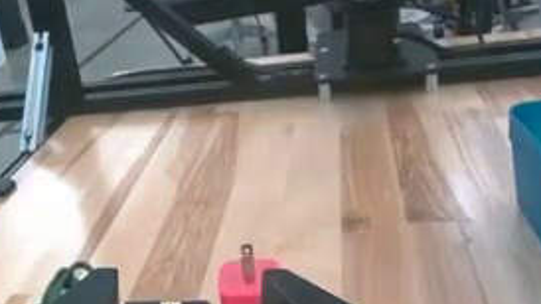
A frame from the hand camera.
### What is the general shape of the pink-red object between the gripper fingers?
Blocky, with rounded corners

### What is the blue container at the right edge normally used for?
It is normally used for holding or storing things.

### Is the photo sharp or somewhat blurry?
Somewhat blurry

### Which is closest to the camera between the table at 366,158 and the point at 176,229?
point at 176,229

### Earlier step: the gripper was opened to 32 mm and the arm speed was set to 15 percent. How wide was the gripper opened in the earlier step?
32 mm

